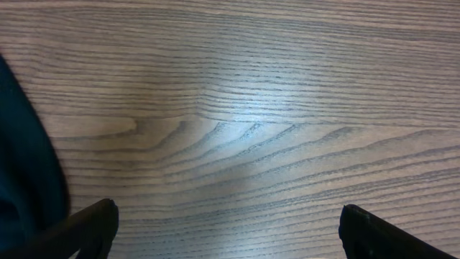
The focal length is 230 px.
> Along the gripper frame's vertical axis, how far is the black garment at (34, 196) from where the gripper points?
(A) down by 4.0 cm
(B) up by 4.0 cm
(A)
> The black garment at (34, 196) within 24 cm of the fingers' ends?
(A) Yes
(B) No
(A)
